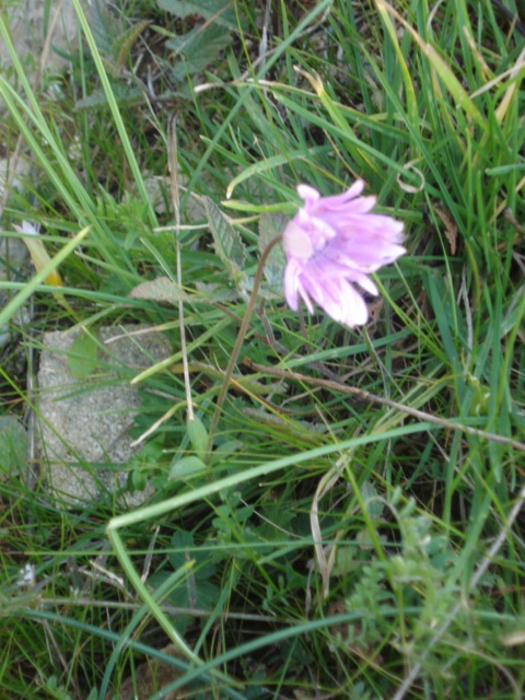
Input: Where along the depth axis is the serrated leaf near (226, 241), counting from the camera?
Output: 32.2 centimetres from the camera.
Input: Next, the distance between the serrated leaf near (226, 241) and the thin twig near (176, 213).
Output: Straight line: 3.9 centimetres.
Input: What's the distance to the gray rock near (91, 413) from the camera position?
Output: 38.0 centimetres or so.
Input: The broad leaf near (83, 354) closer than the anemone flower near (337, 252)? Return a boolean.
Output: False
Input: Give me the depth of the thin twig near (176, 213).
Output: The depth is 35.4 centimetres.
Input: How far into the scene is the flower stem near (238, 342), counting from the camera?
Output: The camera is 30.1 centimetres from the flower stem near (238, 342).
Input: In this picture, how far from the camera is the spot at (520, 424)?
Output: 32.1 centimetres or so.
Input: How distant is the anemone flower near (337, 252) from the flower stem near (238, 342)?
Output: They're about 3.9 centimetres apart.
